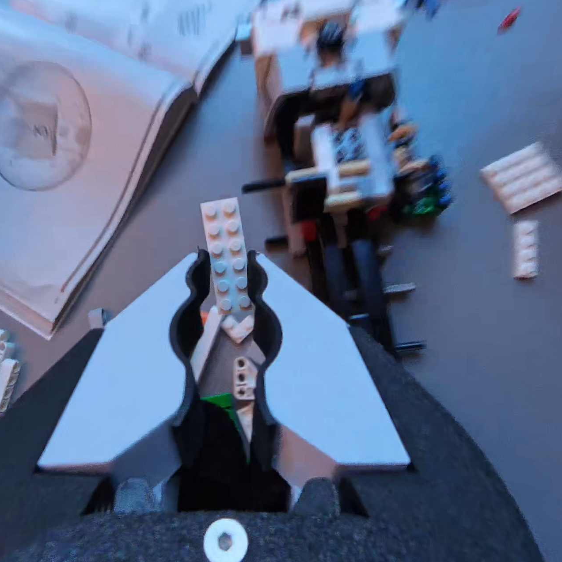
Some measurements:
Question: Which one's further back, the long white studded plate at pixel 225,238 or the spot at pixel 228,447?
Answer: The spot at pixel 228,447

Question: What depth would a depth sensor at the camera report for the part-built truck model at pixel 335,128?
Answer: About 7.5 inches

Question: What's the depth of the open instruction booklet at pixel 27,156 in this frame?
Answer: About 9.0 inches

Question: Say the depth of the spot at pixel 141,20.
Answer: About 10.0 inches

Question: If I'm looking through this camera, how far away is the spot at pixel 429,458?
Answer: About 2.7 inches

